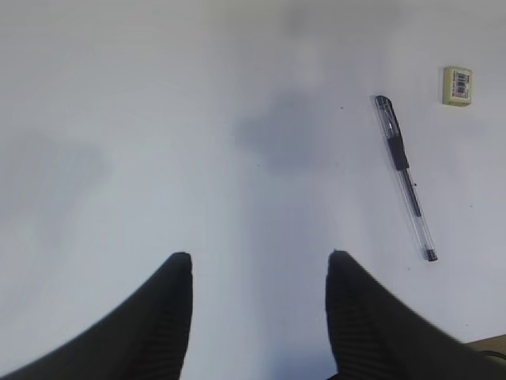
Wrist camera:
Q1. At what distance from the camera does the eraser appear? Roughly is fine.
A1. 354 mm.

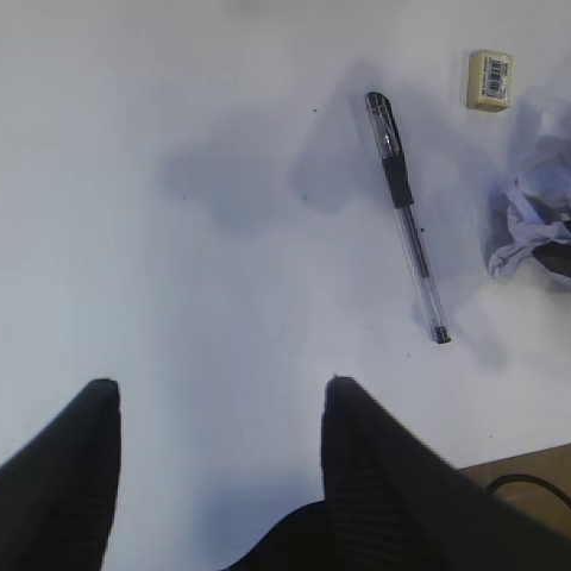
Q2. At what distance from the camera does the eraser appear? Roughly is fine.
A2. 349 mm.

